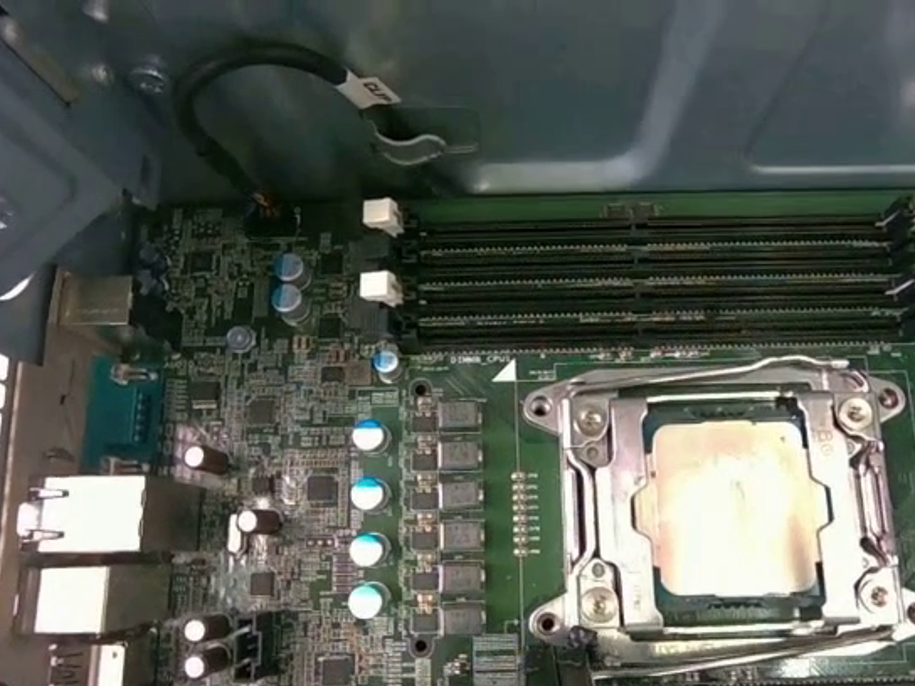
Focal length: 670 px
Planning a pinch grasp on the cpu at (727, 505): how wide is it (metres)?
About 0.048 m, judging by the image.
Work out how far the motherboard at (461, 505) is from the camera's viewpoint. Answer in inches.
Depth: 6.6 in.
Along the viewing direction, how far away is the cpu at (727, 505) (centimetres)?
16.6 cm.
